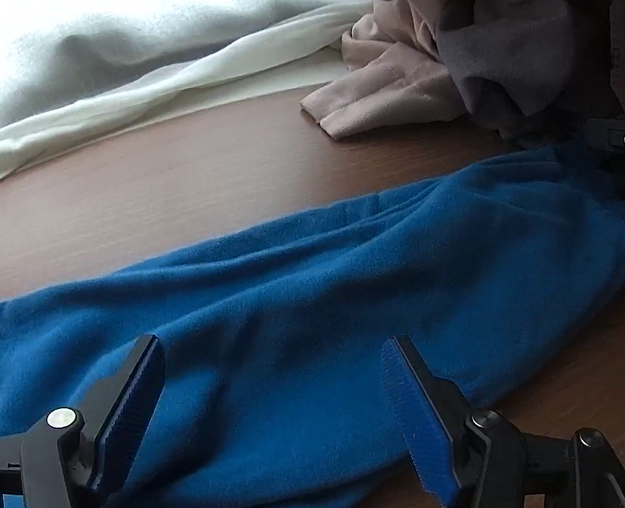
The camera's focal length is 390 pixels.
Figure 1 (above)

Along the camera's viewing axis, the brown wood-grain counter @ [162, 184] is 25.5 cm out.
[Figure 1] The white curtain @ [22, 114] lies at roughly 30.2 cm from the camera.
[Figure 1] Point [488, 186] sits 20.9 cm from the camera.
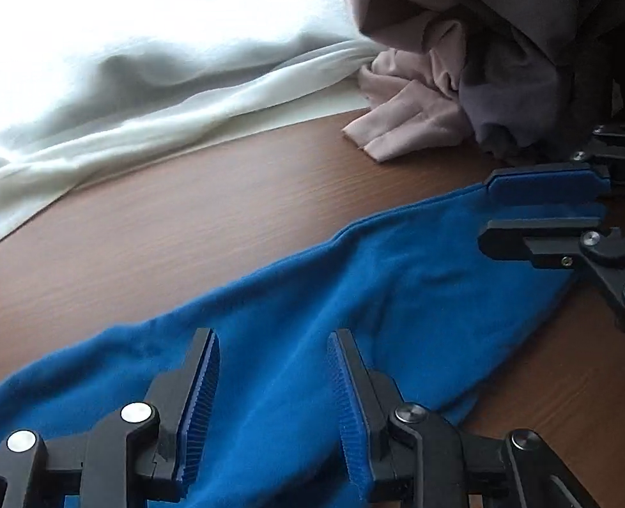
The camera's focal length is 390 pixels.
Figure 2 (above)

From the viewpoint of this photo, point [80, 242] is 28.4 cm away.
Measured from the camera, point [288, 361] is 21.6 cm away.
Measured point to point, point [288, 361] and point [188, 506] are 9.8 cm apart.
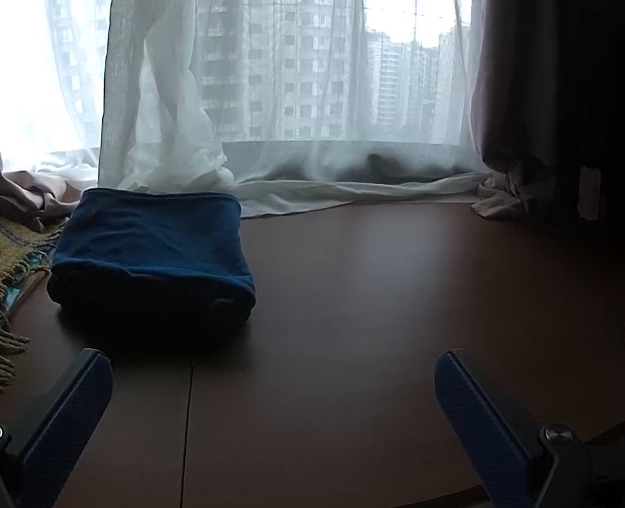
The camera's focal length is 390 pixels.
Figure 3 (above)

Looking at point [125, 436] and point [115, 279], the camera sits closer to point [125, 436].
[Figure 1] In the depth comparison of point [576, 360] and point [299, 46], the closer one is point [576, 360].
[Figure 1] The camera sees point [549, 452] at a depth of 7.0 cm.
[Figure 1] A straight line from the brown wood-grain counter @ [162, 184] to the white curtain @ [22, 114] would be 21.9 cm long.
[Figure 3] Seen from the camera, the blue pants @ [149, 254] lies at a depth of 45.3 cm.
